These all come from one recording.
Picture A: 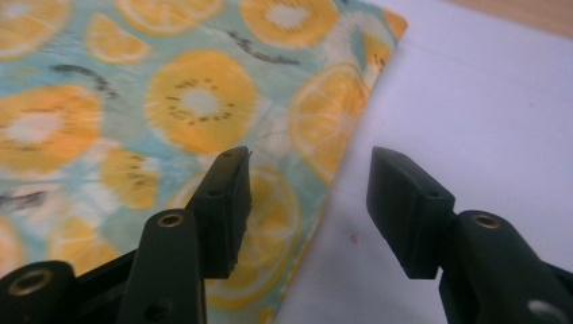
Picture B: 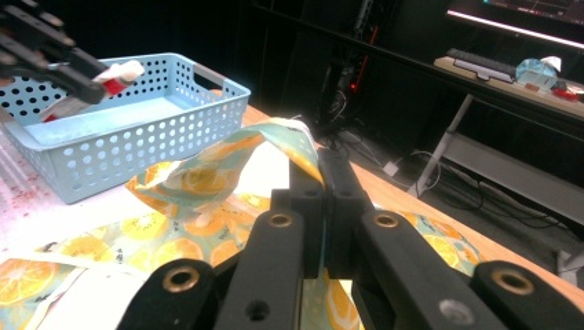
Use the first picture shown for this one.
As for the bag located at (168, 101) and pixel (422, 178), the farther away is the bag located at (168, 101).
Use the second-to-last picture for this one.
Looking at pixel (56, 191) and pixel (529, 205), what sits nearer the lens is pixel (56, 191).
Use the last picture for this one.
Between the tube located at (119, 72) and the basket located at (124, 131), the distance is 3.1 inches.
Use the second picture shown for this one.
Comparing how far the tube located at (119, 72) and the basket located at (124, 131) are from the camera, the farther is the basket.
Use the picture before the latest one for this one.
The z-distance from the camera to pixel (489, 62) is 6.5 inches.
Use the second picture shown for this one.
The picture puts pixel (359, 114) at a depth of 81.8 inches.
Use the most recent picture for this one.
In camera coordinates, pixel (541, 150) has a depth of 53.3 inches.
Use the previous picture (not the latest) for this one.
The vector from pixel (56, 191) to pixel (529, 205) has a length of 7.6 inches.
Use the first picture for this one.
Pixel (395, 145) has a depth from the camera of 5.3 inches.
